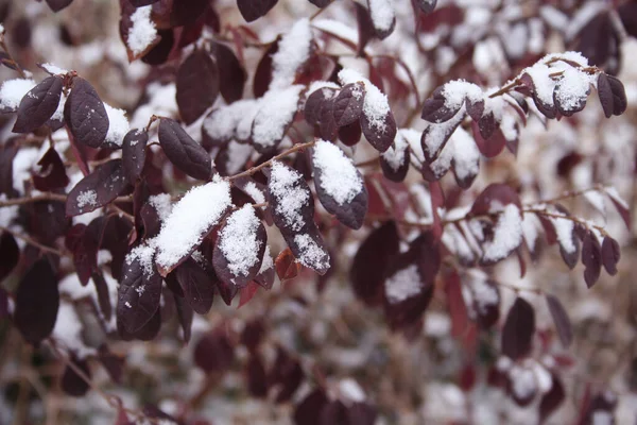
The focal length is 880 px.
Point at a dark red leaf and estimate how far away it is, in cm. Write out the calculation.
Position in the image: (36, 302)
Endpoints: (32, 343), (44, 257)
Size in pixels = √((44 − 32)² + (343 − 257)²) = 87 px
Real size ≈ 3.7 cm
Depth = focal length × real size ÷ size in pixels = 880 × 3.7 ÷ 87 = 37.4 cm
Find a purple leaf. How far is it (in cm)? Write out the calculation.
Position in the image: (339, 185)
Endpoints: (319, 140), (359, 227)
Size in pixels = √((359 − 319)² + (227 − 140)²) = 96 px
Real size ≈ 3.2 cm
Depth = focal length × real size ÷ size in pixels = 880 × 3.2 ÷ 96 = 29.3 cm
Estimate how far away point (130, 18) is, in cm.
35.4
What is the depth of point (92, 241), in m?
0.332
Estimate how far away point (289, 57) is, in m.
0.376
